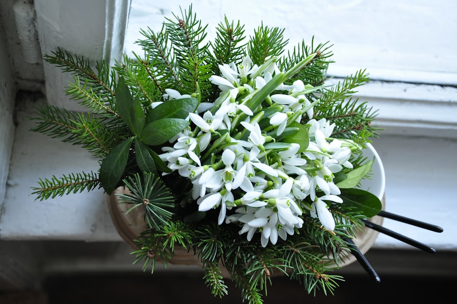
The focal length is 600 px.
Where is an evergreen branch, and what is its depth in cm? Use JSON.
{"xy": [75, 129], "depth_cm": 44.0}
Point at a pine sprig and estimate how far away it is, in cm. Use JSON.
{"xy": [190, 52], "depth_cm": 46.0}
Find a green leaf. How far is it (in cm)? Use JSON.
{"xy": [129, 108], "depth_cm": 42.0}
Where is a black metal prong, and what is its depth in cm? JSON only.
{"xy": [399, 237], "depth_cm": 47.5}
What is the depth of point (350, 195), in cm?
47.0
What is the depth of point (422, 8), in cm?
62.3
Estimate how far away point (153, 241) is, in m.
0.43
